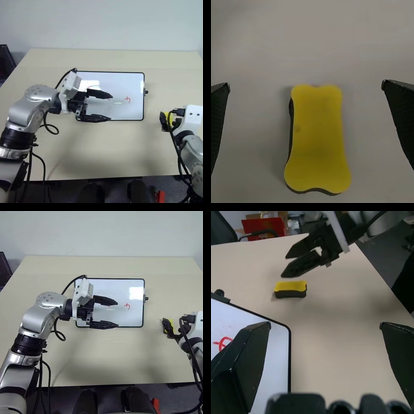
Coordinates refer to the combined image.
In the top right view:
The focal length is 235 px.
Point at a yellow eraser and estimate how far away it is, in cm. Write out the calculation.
Location: (317, 138)
Opposite edges: (317, 191), (319, 86)
Size in the image = sqrt((319 - 317)^2 + (191 - 86)^2) = 105 px
True size ≈ 6.9 cm
Depth = focal length * true size / size in the image = 235 * 6.9 / 105 = 15.4 cm
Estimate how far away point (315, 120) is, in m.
0.16
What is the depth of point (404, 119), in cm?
8.7
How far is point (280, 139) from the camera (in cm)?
17.0
